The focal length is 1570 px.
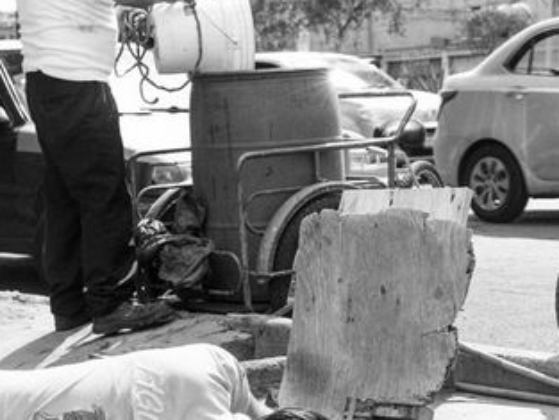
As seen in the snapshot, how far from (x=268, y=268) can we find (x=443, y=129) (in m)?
6.08

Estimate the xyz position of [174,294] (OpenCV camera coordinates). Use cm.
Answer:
(-47, 38, 712)

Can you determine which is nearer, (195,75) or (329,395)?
(329,395)

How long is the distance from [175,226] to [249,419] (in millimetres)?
3672

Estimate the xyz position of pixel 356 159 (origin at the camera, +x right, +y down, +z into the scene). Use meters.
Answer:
(0.63, -0.41, 12.91)

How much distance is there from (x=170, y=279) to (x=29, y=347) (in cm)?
69

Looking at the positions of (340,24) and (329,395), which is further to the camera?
(340,24)

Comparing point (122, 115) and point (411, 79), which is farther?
point (411, 79)

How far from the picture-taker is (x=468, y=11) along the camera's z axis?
188 ft

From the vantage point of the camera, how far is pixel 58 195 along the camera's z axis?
7.13 m

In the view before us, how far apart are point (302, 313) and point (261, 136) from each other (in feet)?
5.59

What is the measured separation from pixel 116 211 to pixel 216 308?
612mm

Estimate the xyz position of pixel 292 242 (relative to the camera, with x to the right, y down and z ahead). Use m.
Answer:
(0.06, 0.14, 6.89)

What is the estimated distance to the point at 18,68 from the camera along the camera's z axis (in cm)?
980

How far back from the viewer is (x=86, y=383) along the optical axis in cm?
340

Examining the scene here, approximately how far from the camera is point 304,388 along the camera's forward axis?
17.5 feet

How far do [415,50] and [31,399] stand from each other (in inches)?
1710

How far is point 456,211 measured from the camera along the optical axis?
17.4ft

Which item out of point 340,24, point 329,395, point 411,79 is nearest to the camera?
point 329,395

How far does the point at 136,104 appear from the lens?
31.6ft

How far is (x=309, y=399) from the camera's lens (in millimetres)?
5290

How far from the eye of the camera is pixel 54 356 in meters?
6.82

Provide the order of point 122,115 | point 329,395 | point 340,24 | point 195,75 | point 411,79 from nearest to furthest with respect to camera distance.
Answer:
point 329,395
point 195,75
point 122,115
point 411,79
point 340,24
